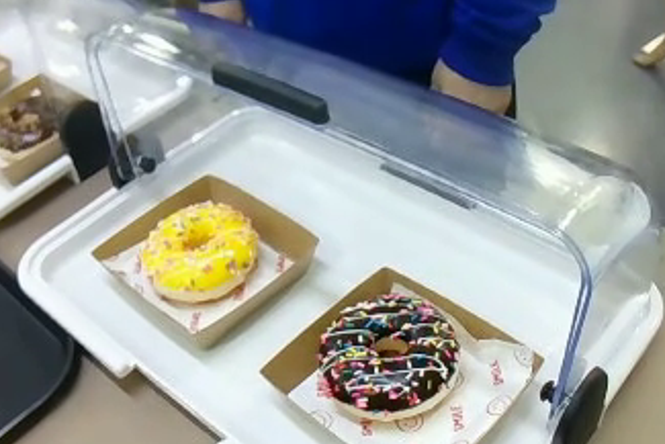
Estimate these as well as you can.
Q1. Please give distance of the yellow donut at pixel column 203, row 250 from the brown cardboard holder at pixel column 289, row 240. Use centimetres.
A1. 6.9 centimetres

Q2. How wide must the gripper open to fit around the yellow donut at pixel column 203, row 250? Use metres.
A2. 0.087 metres

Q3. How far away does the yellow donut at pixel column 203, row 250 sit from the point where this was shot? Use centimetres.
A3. 57.1 centimetres

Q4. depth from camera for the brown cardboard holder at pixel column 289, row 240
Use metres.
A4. 0.585 metres

